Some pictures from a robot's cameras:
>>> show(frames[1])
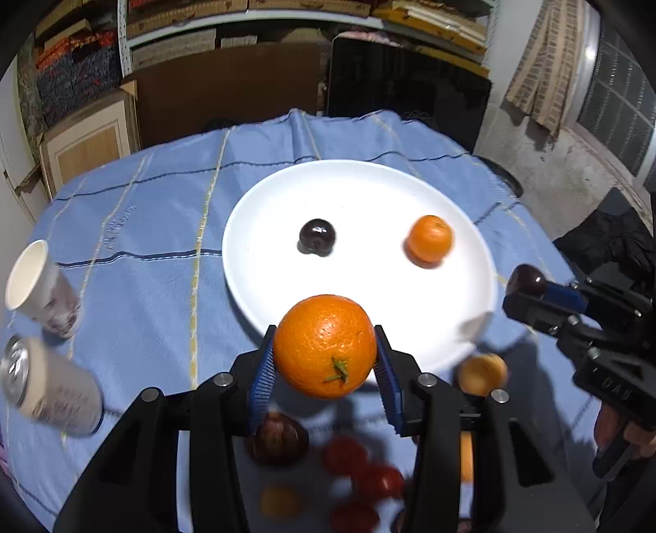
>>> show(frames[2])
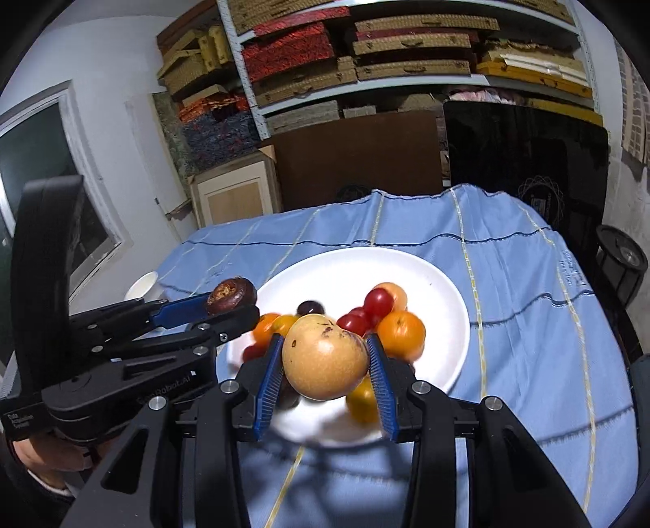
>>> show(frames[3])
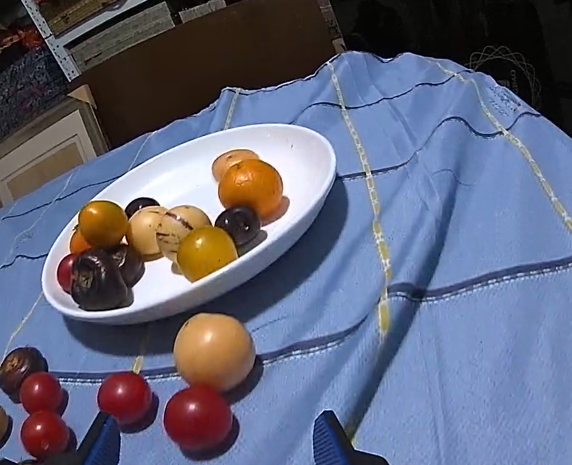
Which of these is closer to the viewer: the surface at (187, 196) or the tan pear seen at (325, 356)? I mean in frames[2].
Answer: The tan pear seen at (325, 356).
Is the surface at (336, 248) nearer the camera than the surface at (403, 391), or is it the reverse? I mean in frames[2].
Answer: The surface at (403, 391).
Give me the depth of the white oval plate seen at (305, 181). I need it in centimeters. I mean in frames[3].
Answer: Approximately 32.2 centimeters.
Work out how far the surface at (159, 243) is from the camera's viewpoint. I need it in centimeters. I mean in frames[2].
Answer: Approximately 129.1 centimeters.
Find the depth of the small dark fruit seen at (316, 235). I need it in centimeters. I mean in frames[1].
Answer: Approximately 22.0 centimeters.
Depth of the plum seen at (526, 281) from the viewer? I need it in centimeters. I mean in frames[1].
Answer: Approximately 11.7 centimeters.
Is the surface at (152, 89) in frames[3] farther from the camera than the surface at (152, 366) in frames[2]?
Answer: Yes.
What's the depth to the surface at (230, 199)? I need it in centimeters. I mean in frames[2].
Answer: Approximately 135.5 centimeters.
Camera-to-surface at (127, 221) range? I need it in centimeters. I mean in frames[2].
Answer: Approximately 106.7 centimeters.
